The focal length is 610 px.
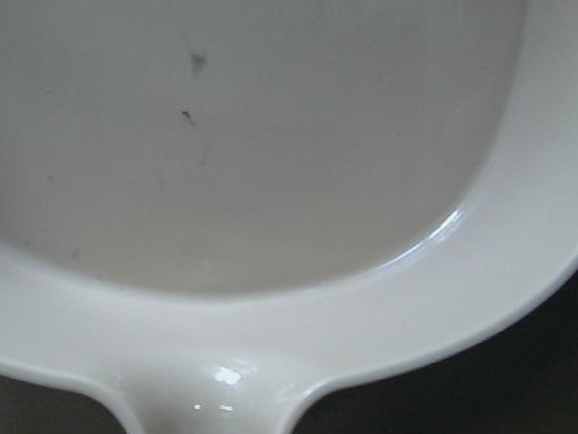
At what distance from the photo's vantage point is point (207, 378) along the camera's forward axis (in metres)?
0.174

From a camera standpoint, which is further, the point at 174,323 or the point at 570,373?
the point at 570,373

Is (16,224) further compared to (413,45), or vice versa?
(413,45)

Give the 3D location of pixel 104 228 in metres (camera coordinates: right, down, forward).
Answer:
(-0.055, 0.003, 0.179)

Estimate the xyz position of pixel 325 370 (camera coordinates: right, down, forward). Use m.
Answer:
(0.011, 0.046, 0.181)

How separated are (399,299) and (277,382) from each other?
47 mm

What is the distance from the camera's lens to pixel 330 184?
19.2cm

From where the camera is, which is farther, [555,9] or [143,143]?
[555,9]

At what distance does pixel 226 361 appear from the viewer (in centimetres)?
17.7

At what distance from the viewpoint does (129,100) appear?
0.182m

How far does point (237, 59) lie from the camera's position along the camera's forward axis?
189mm

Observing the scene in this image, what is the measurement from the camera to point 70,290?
0.583 ft

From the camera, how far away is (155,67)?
18.4 cm

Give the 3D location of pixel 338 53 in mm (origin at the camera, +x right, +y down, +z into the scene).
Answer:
(15, -51, 195)

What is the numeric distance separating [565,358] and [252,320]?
0.343ft

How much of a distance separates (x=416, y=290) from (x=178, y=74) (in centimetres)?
10.0

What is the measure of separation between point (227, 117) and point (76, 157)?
0.047 m

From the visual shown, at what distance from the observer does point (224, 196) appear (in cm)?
18.6

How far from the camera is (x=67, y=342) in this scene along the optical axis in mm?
172

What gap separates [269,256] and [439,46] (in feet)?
0.284

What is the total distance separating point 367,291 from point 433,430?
0.049 meters
